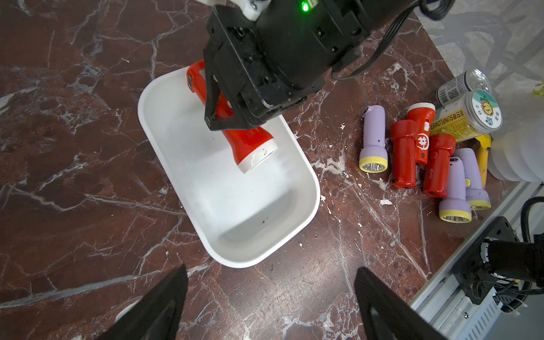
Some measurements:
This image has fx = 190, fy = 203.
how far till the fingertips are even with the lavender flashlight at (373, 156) 24.2 centimetres
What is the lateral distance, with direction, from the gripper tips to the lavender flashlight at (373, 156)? 17.8 centimetres right
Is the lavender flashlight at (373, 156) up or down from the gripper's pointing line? down
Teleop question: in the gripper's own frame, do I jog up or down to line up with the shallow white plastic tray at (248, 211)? down
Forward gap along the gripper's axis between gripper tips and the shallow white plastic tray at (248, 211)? 17.1 centimetres
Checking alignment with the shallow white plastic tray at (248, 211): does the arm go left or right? left
